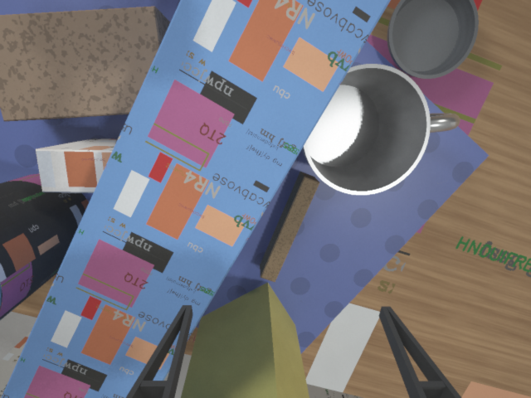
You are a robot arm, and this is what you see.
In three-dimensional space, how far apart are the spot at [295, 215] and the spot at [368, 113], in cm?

10 cm

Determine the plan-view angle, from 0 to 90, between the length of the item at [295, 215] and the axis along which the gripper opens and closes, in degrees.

69°

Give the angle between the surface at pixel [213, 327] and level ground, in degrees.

90°

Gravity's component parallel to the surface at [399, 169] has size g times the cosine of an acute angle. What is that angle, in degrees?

2°

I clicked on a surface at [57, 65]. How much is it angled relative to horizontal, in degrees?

0°

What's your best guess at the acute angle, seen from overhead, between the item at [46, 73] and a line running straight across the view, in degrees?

3°

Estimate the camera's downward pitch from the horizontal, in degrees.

74°

